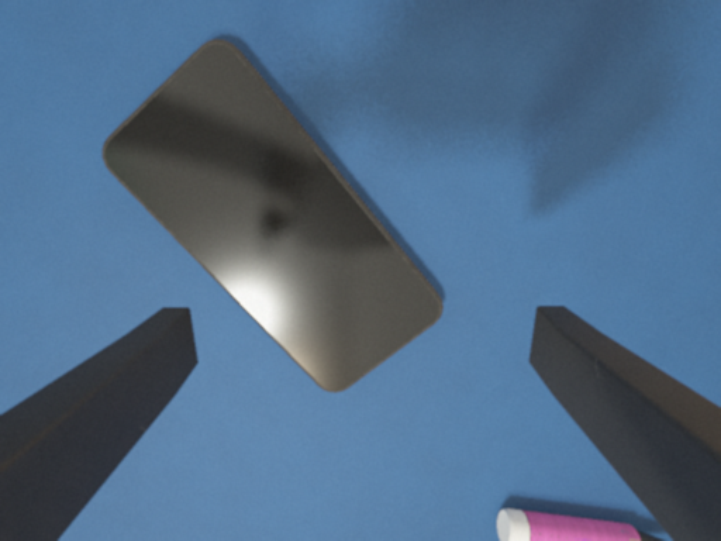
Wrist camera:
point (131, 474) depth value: 21.6 centimeters
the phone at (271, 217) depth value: 17.3 centimeters
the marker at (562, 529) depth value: 21.7 centimeters
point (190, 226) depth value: 17.3 centimeters
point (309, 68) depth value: 16.5 centimeters
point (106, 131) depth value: 17.0 centimeters
